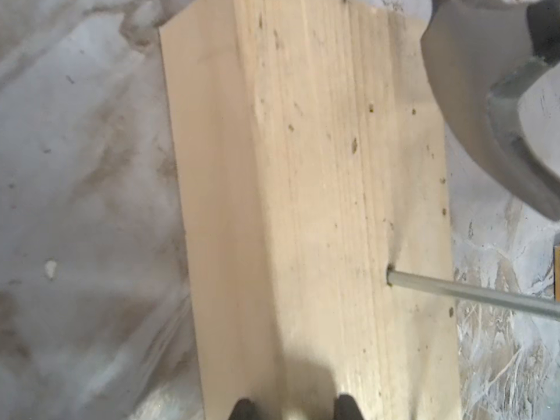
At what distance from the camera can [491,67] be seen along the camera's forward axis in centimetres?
8.8

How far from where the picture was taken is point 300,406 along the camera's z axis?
88mm

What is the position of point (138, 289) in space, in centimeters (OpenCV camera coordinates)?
(-3.7, 2.0, 10.6)

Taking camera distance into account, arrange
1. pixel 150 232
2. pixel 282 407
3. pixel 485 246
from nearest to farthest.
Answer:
pixel 282 407
pixel 150 232
pixel 485 246

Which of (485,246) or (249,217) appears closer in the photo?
(249,217)

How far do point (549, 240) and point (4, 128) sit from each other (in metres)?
0.36

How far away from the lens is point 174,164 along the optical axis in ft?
0.37

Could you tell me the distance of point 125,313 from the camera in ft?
0.34

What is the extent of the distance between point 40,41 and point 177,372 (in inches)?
3.41

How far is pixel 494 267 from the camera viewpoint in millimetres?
248

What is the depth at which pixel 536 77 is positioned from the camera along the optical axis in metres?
0.09

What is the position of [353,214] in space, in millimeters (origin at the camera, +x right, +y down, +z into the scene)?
(19, 1, 100)

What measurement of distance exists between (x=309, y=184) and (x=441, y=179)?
59 mm

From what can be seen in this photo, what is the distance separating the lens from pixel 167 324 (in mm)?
112

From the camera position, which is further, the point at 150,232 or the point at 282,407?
the point at 150,232

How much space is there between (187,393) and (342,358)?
0.159 ft

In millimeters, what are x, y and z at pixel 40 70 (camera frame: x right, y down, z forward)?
(-55, -30, 91)

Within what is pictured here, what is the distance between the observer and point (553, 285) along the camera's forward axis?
1.048ft

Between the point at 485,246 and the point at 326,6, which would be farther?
the point at 485,246

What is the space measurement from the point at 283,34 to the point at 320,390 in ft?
0.25

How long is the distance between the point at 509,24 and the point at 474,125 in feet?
0.07

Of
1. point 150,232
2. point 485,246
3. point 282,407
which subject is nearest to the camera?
point 282,407

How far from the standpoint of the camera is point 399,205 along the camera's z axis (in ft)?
0.37
